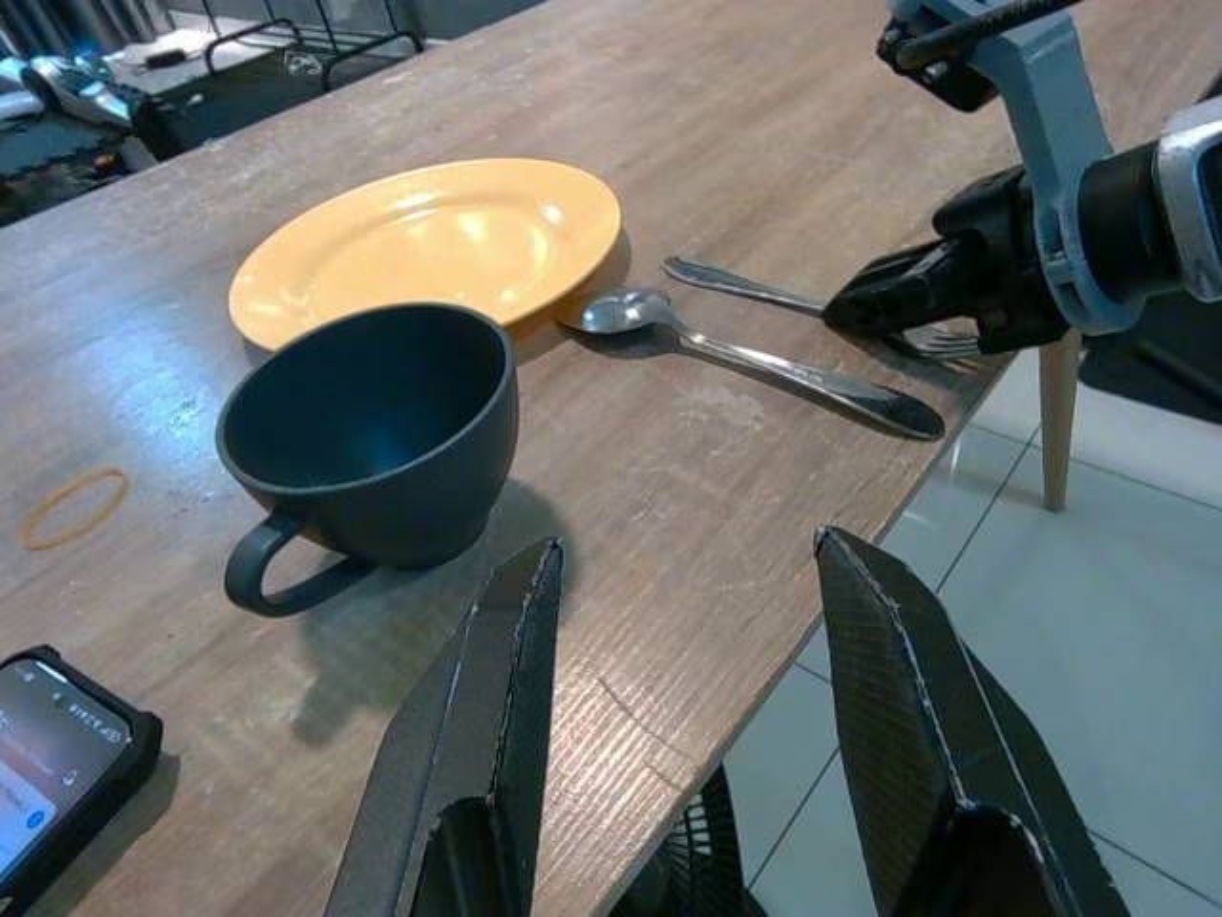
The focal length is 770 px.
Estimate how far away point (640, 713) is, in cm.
22.1
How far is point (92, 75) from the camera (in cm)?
117.1
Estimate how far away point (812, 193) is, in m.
0.431
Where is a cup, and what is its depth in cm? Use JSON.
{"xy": [373, 430], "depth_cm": 28.4}
